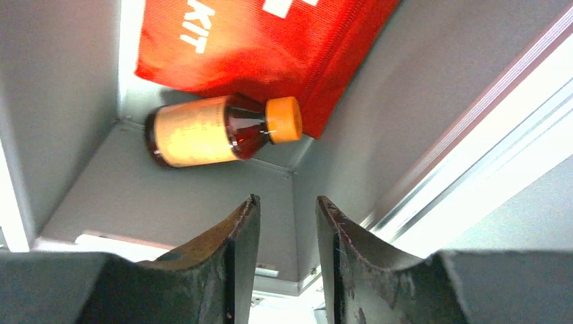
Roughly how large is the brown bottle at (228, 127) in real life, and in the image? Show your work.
Actual size ≈ 10.2 cm
Opposite edges: (145, 138), (300, 119)
Size in the image = sqrt((300 - 145)^2 + (138 - 119)^2) = 156 px
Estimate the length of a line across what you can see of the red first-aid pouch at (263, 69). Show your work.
Actual size ≈ 14.2 cm
Opposite edges: (136, 69), (356, 69)
Size in the image = 356 - 136 = 220 px
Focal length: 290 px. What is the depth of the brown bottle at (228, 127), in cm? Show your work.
Depth = focal length * actual size / size in the image = 290 * 10.2 / 156 = 19.0 cm
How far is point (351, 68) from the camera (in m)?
0.189
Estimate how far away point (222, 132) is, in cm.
17.9
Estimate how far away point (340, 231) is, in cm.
9.3
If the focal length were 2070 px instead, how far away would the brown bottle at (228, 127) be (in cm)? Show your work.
Depth = focal length * actual size / size in the image = 2070 * 10.2 / 156 = 135.3 cm
